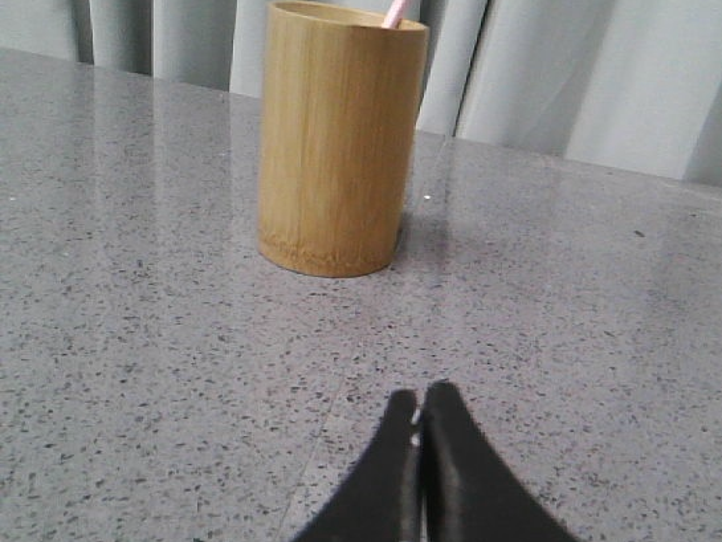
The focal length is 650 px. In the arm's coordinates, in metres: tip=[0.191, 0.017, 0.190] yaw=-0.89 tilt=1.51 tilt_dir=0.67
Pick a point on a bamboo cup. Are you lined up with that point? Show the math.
Bamboo cup: pixel (341, 139)
Where the gripper would land if lowered vertically: below the image
Gap right in the image: about -0.041 m
Gap up in the image: about 0.213 m
Image right, in the arm's axes = (cos(yaw), sin(yaw)) = (cos(-0.89), sin(-0.89)) = (0.629, -0.777)
Image up, in the arm's axes = (-sin(yaw), cos(yaw)) = (0.777, 0.629)
Move = gap right * image right + gap up * image up = -0.041 * (0.629, -0.777) + 0.213 * (0.777, 0.629) = (0.140, 0.166) m
Target = tip + move = (0.191, 0.017) + (0.140, 0.166) = (0.331, 0.183) m
Length of the move = sqrt(0.140^2 + 0.166^2) = 0.217 m
Lined up (within 0.02 m)? 0.217 >= 0.02, so no
